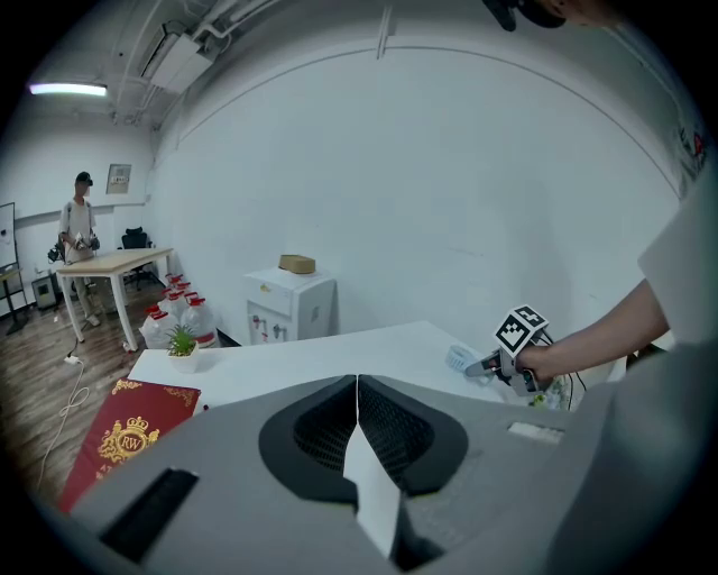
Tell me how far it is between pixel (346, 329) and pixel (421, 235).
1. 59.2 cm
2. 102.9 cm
1.
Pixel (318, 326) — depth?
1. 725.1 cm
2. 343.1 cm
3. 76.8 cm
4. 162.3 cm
3.
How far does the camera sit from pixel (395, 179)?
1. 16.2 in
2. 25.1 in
2.
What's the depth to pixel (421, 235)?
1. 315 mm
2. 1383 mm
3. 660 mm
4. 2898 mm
3.
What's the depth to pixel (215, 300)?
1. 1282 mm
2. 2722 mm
1.
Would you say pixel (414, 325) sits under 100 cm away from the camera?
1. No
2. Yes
2.
